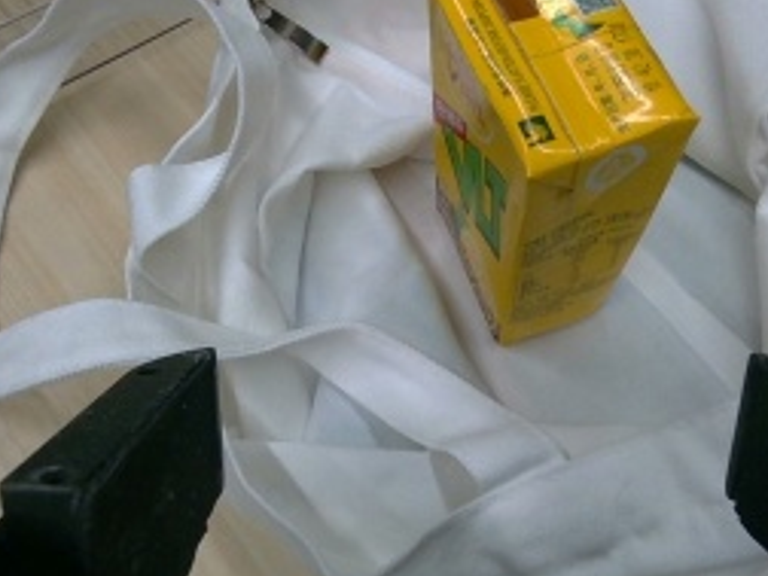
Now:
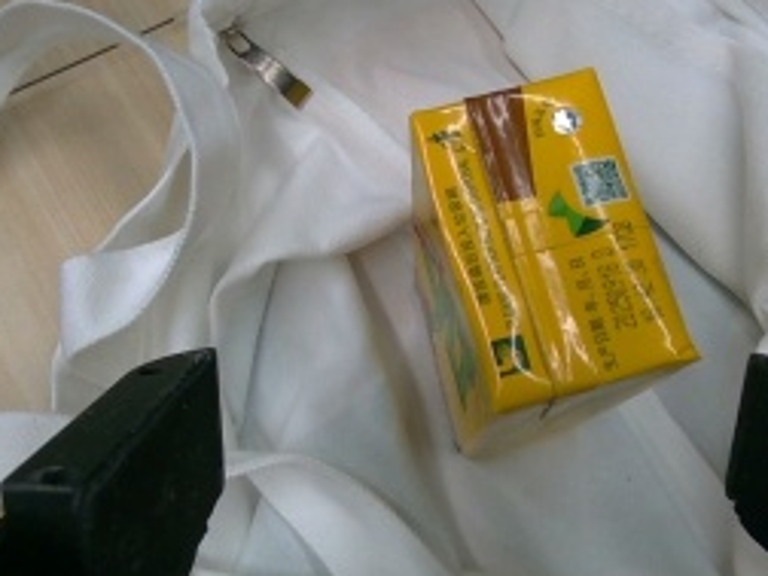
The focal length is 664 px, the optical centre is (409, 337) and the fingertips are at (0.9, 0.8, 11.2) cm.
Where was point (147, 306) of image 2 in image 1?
[205, 206]
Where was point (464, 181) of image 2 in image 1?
[479, 13]
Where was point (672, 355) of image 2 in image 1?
[674, 118]
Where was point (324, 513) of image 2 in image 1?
[381, 379]
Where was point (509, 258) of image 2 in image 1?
[525, 61]
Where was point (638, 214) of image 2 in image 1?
[628, 19]
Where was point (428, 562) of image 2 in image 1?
[482, 400]
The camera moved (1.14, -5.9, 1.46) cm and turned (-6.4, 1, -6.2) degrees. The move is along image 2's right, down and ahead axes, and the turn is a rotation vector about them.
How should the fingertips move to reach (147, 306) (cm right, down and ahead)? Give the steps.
In image 1: (205, 206)
Lens distortion: small
With the camera's turn undone = (205, 206) rotated by (6.4, -1, 6.2) degrees = (206, 103)
Shift in y = 103 − 306 = -203 px
Pixels from centre = 103 − 337 = -234 px
Depth = (focal length × move down − pixels from centre × move ahead) ÷ shift = (664 × (-5.9) − (-234) × 1.46) ÷ (-203) = (-3917.6 − (-341.64)) ÷ (-203) = -3575.96 ÷ (-203) = 17.6 cm
Right of the camera = (x − centre x) × depth ÷ focal length = (147 − 409) × 17.6 ÷ 664 = -6.9 cm
Down from the camera = (y − centre y) × depth ÷ focal length = (306 − 337) × 17.6 ÷ 664 = -0.8 cm
From the fingertips = (right, down, depth) − fingertips = (-6.9, -0.8, 17.6) − (0.9, 0.8, 11.2) = (-7.8, -1.6, 6.4) cm
If I closed now, would that point be between the fingertips? no
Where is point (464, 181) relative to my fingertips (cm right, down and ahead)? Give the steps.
In image 1: (479, 13)
Lens distortion: small
With the camera's turn undone = (479, 13) rotated by (6.4, -1, 6.2) degrees = (512, -74)
Shift in y = -74 − 181 = -255 px
Pixels from centre = -74 − 337 = -411 px
Depth = (focal length × move down − pixels from centre × move ahead) ÷ shift = (664 × (-5.9) − (-411) × 1.46) ÷ (-255) = (-3917.6 − (-600.06)) ÷ (-255) = -3317.54 ÷ (-255) = 13.0 cm
Right of the camera = (x − centre x) × depth ÷ focal length = (464 − 409) × 13.0 ÷ 664 = 1.1 cm
Down from the camera = (y − centre y) × depth ÷ focal length = (181 − 337) × 13.0 ÷ 664 = -3.1 cm
From the fingertips = (right, down, depth) − fingertips = (1.1, -3.1, 13.0) − (0.9, 0.8, 11.2) = (0.2, -3.9, 1.8) cm
If I closed now, would that point be between the fingertips? no
